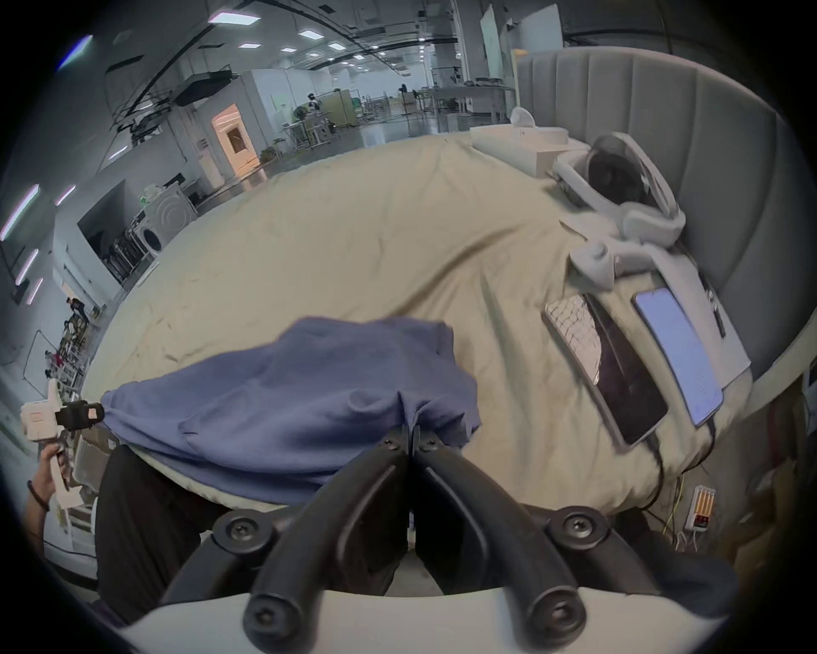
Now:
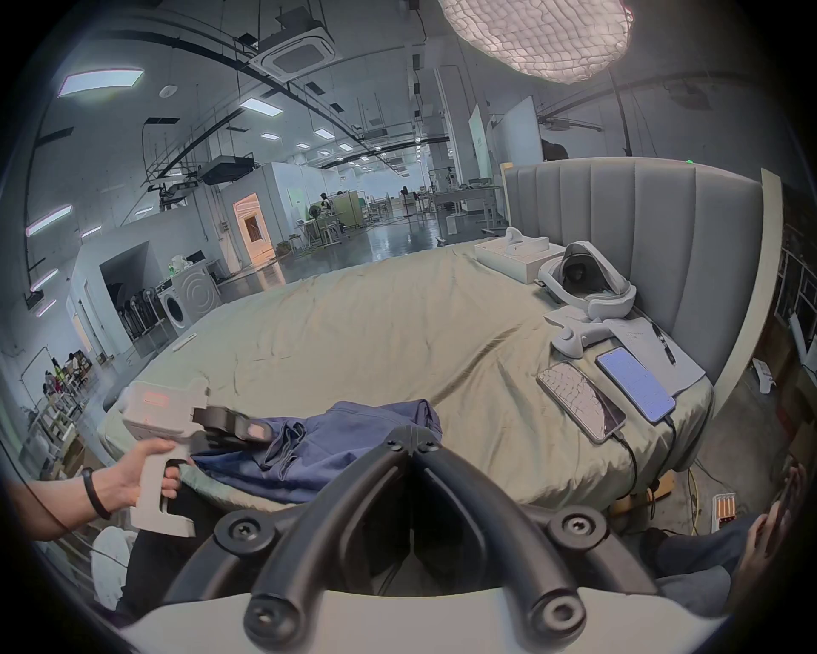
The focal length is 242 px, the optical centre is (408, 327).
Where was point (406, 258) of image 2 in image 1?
[385, 146]
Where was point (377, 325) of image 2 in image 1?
[324, 220]
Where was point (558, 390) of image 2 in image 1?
[575, 341]
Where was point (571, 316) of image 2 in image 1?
[597, 227]
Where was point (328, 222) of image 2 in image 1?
[316, 123]
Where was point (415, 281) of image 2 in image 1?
[388, 167]
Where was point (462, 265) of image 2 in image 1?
[452, 151]
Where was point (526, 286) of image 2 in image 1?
[534, 180]
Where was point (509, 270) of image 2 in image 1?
[512, 158]
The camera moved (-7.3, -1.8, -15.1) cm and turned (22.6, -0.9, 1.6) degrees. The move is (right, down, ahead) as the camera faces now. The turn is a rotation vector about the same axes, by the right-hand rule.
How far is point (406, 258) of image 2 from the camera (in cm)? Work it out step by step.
Same point in image 1: (385, 146)
Lens distortion: too large to triangulate
Estimated depth ≈ 109.1 cm
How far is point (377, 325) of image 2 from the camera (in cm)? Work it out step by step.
Same point in image 1: (324, 220)
Lens distortion: too large to triangulate
Estimated depth ≈ 60.0 cm
